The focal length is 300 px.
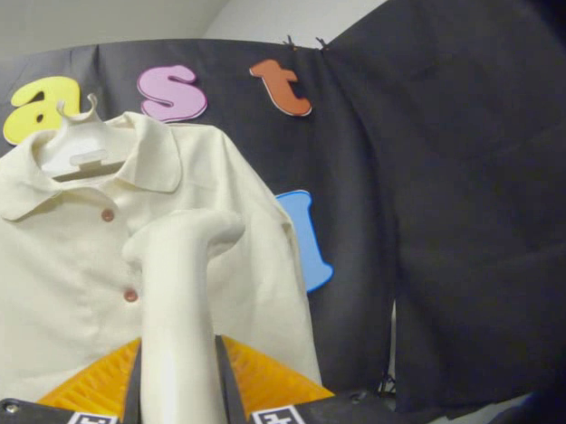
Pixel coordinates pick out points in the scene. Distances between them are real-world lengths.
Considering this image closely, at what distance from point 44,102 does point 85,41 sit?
181.6cm

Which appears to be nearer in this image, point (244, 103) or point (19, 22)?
point (244, 103)

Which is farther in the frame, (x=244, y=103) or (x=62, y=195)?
(x=244, y=103)

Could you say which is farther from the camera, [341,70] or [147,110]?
[341,70]

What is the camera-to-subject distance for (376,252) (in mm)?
856

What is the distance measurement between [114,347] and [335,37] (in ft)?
4.972

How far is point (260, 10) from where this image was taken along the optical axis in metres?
1.569

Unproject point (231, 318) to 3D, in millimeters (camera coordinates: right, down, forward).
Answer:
(-50, 133, 301)

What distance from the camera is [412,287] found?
0.883m

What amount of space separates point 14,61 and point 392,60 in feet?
4.318

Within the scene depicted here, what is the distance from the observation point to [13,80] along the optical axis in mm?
512

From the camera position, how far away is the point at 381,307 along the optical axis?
84.1 centimetres

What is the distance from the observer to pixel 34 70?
0.557m

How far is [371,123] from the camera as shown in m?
1.029

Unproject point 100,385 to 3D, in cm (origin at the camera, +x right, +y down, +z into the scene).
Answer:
(-5.9, 7.5, 7.6)

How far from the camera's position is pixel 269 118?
0.890 meters

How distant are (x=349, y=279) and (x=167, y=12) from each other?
8.069 ft
